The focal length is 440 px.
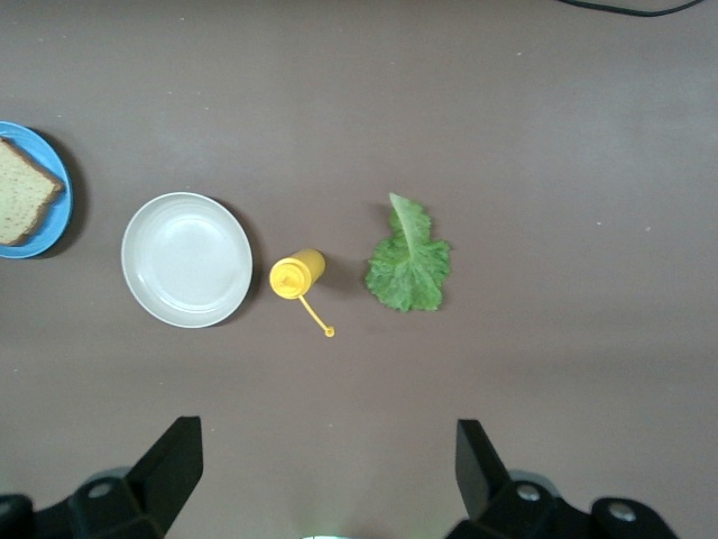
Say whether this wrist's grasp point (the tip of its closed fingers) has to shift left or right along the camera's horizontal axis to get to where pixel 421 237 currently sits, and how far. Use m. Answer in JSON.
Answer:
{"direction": "right", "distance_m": 0.092}

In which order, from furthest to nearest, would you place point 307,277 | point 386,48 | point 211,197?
1. point 211,197
2. point 386,48
3. point 307,277

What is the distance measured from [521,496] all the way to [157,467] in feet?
0.310

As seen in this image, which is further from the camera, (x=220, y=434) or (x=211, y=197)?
(x=220, y=434)

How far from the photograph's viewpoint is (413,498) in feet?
2.236

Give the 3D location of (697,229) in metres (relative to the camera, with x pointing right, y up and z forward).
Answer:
(0.452, 0.056, 0.579)

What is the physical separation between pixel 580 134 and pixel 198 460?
0.604 m

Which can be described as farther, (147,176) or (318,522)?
(318,522)

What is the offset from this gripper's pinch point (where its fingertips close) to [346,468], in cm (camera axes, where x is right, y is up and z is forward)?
(-1.4, -25.3, 52.1)

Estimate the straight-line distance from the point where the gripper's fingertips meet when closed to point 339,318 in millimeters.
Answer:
483

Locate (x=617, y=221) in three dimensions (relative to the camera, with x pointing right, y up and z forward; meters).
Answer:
(0.349, 0.068, 0.588)

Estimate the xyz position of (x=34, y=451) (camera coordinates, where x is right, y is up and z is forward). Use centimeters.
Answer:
(-55.8, -30.8, 73.3)

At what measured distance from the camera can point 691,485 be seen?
0.636 metres

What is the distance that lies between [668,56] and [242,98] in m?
0.563

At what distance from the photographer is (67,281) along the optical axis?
0.678m

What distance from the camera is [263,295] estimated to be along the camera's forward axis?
65.2cm

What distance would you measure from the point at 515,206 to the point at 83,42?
0.657m

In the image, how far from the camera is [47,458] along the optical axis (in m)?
0.733

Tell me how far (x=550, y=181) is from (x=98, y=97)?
656 mm

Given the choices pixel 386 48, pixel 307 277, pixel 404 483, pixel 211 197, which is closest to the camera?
pixel 307 277

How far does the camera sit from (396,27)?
57.5 cm

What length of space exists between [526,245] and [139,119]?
584mm

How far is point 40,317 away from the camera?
69.3 centimetres

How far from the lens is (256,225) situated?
0.636m

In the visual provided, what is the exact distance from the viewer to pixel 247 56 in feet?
1.965

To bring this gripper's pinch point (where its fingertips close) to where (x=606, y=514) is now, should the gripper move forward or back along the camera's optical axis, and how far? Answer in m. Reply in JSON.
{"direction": "back", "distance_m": 0.069}

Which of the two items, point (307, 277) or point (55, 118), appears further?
point (55, 118)
